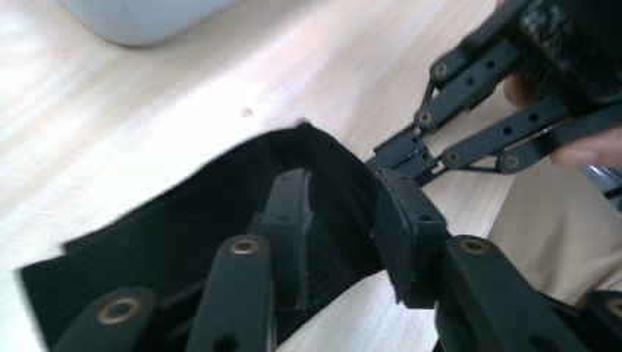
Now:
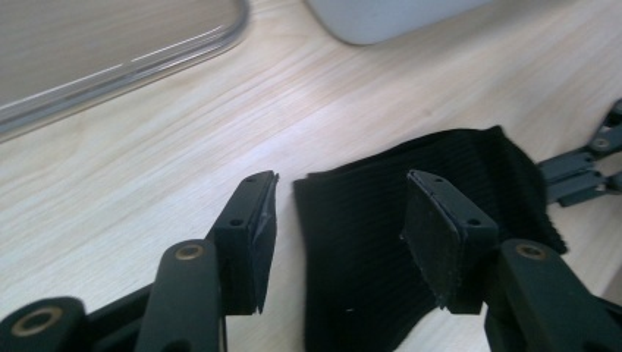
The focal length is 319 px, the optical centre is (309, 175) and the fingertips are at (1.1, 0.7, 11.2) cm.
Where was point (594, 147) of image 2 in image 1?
[420, 123]
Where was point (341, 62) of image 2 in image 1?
[125, 71]
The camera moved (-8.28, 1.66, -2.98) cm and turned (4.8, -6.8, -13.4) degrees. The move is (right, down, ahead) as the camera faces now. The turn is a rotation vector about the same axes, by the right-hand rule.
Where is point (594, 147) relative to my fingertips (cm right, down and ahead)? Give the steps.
Match in image 1: (420, 123)
Lens distortion: small
With the camera's turn undone = (420, 123) rotated by (-4.8, 6.8, 13.4) degrees = (470, 181)
Parallax in x = 470 - 594 = -124 px
Pixels from centre = 470 - 309 = 161 px
Depth = (focal length · move right - pixels from centre · move ahead) / parallax = (319 · (-8.28) - 161 · (-2.98)) / (-124) = (-2641.32 - (-479.78)) / (-124) = -2161.54 / (-124) = 17.4 cm
Right of the camera ≈ 15.8 cm
Down from the camera ≈ -1.6 cm
From the fingertips = (right, down, depth) - fingertips = (15.8, -1.6, 17.4) - (1.1, 0.7, 11.2) = (14.7, -2.3, 6.2) cm
Would closing now pinch that exact spot? no
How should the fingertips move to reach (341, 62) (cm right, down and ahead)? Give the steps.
Match in image 1: (125, 71)
Lens distortion: small
With the camera's turn undone = (125, 71) rotated by (-4.8, 6.8, 13.4) degrees = (199, 72)
Parallax in x = 199 - 341 = -142 px
Pixels from centre = 199 - 309 = -110 px
Depth = (focal length · move right - pixels from centre · move ahead) / parallax = (319 · (-8.28) - (-110) · (-2.98)) / (-142) = (-2641.32 - 327.8) / (-142) = -2969.12 / (-142) = 20.9 cm
Right of the camera = (x - centre x) · depth / focal length = (341 - 309) · 20.9 / 319 = 2.1 cm
Down from the camera = (y - centre y) · depth / focal length = (62 - 175) · 20.9 / 319 = -7.4 cm
From the fingertips = (right, down, depth) - fingertips = (2.1, -7.4, 20.9) - (1.1, 0.7, 11.2) = (1.0, -8.1, 9.7) cm
Would closing now pinch that exact spot? no
